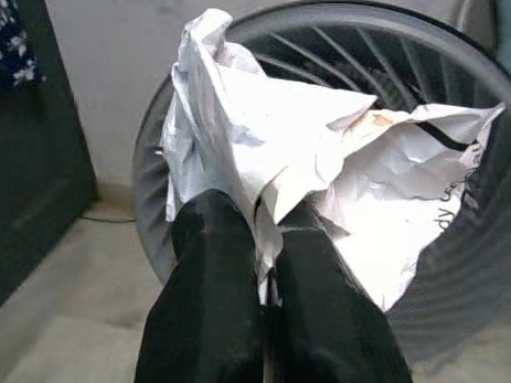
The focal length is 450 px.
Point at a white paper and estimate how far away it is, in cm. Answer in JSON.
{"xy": [251, 136], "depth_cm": 7.9}
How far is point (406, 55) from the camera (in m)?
0.251
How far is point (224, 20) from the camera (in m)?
0.110
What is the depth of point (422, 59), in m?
0.249
